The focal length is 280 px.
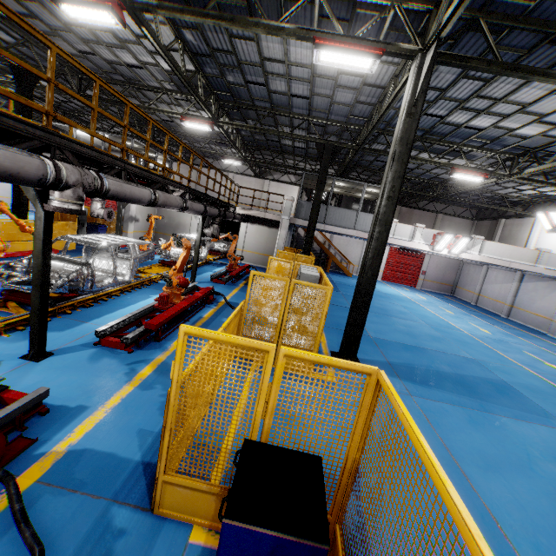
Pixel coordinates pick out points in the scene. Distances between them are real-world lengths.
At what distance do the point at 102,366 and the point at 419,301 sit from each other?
71.3 feet

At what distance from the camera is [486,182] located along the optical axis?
1553 cm

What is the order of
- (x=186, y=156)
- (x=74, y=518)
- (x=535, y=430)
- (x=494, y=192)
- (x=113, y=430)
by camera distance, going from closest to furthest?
(x=74, y=518), (x=113, y=430), (x=535, y=430), (x=494, y=192), (x=186, y=156)

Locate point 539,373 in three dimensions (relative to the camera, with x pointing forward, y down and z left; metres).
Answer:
(10.52, 3.60, -9.92)

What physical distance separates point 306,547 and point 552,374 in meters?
13.5

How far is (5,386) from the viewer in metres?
4.18

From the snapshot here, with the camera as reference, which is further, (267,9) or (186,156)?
(186,156)

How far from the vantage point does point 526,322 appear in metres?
20.2

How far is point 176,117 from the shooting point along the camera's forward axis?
61.4 feet

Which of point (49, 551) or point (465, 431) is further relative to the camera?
point (465, 431)

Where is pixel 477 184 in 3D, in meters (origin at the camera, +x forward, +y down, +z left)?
(16.36, -5.50, -11.73)

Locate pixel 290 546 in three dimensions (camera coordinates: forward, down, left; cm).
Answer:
(204, 197, -9)

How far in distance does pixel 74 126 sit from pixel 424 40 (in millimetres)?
8033

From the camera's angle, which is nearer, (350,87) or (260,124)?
(350,87)

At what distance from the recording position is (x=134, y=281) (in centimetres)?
1073

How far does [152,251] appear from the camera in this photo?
11031 mm

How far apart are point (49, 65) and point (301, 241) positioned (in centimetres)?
2648

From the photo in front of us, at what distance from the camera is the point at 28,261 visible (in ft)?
25.3

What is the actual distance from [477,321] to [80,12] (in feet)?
76.1

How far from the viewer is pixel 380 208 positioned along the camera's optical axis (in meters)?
7.20

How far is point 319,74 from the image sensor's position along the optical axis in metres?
10.4

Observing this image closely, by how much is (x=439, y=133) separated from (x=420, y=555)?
1539cm

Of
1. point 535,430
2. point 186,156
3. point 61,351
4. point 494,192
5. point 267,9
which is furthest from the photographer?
point 186,156
